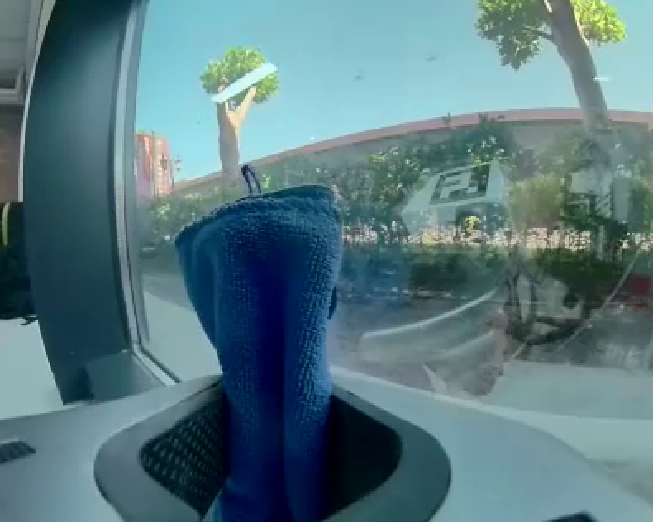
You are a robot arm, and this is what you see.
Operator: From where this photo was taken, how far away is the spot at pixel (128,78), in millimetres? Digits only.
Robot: 234
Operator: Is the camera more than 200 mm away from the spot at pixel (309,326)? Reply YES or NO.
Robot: NO
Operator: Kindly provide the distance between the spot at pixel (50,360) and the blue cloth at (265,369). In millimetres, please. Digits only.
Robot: 351
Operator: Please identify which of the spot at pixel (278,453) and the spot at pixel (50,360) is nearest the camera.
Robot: spot at pixel (278,453)
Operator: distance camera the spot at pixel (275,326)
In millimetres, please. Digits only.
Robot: 76
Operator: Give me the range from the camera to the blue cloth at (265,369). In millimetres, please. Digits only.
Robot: 74
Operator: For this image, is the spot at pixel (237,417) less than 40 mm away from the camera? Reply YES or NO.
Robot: NO
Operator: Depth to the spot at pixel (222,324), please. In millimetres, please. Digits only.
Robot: 76
